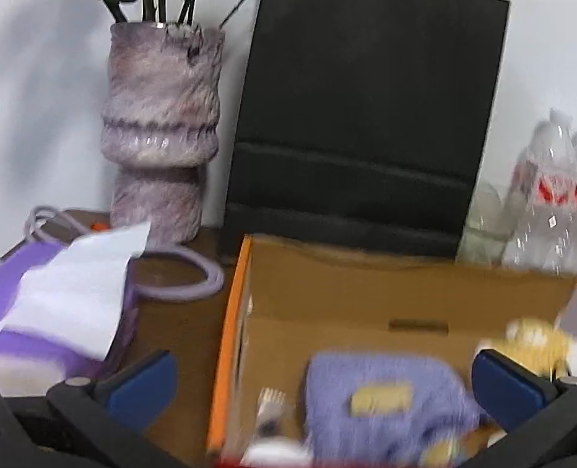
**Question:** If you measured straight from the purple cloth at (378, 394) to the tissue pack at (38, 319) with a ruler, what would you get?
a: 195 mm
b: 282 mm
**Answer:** a: 195 mm

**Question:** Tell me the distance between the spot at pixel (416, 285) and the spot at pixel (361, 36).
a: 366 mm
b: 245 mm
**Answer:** b: 245 mm

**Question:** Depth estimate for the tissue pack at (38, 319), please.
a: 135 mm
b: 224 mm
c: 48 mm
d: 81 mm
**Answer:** b: 224 mm

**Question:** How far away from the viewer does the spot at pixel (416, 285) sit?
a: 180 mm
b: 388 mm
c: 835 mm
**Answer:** b: 388 mm

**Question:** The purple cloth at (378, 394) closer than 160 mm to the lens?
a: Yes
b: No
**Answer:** b: No

